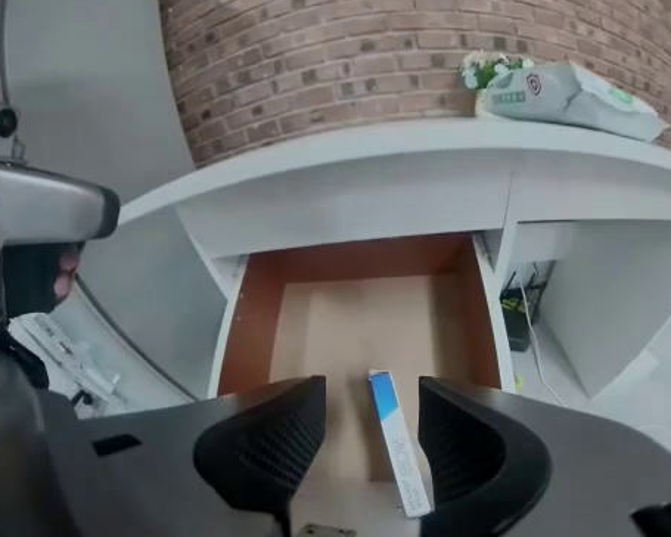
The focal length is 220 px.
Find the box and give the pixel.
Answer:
(398, 456)

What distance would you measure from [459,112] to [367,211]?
0.612 m

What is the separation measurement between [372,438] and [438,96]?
76.7cm

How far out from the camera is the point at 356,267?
12.51 inches

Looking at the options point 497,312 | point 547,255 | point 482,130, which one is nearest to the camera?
point 482,130

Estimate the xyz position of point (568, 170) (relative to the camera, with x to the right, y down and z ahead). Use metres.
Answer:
(0.174, -0.077, 0.105)

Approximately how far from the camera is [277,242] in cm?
19.5

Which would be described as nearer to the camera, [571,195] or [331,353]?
[571,195]

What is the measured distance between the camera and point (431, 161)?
128mm

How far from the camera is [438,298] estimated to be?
29.1 centimetres

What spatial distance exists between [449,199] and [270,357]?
298 mm

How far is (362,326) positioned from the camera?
0.993 ft

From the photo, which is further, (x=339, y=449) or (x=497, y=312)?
(x=339, y=449)

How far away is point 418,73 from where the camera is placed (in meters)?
0.458

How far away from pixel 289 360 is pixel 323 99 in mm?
652

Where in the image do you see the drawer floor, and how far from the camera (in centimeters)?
(351, 316), 31.4 centimeters

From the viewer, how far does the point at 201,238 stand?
0.215 m

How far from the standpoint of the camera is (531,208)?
0.134 metres

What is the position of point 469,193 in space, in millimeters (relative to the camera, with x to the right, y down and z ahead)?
(95, -55, 137)
